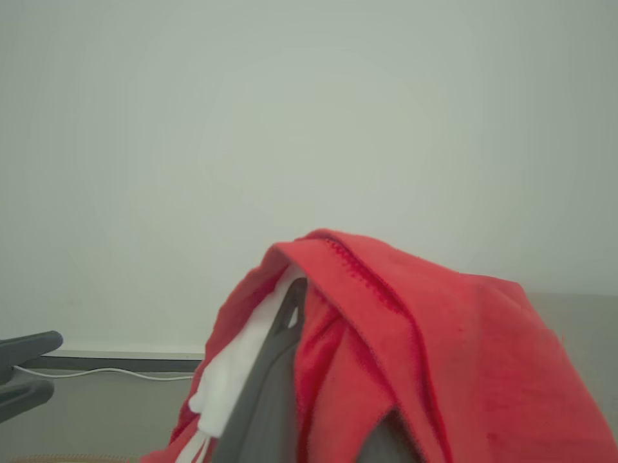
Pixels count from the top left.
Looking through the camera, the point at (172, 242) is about 761 mm away.
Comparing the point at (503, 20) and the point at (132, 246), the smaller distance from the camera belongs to the point at (503, 20).
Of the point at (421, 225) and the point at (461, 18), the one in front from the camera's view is the point at (461, 18).
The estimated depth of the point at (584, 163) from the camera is 714 mm.
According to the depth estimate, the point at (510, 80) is 662 mm from the camera.
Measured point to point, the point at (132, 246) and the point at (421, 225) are 695 mm apart.
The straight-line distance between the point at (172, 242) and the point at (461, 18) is 767 mm.
